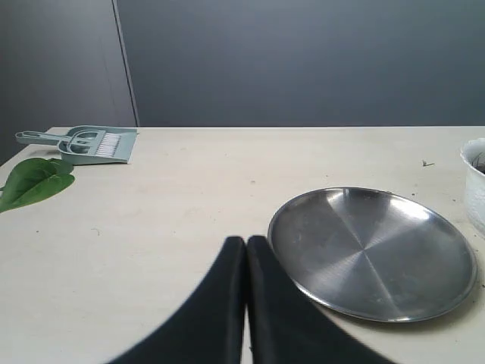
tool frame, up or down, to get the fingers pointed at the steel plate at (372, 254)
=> Shift down.
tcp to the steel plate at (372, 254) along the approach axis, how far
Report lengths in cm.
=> Around 23.7 cm to go.
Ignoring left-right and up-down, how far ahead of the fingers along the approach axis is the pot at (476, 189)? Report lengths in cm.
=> 25.6 cm.
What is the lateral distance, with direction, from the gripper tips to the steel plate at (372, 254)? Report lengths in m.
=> From here, 0.137 m right.
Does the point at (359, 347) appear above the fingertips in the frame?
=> No.
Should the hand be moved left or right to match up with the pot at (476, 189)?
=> Right, no doubt.
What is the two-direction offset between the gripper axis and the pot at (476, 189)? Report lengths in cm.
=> The gripper should go 24.2 cm right and 8.9 cm down.
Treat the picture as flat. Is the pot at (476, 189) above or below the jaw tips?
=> The pot at (476, 189) appears above the jaw tips in the picture.
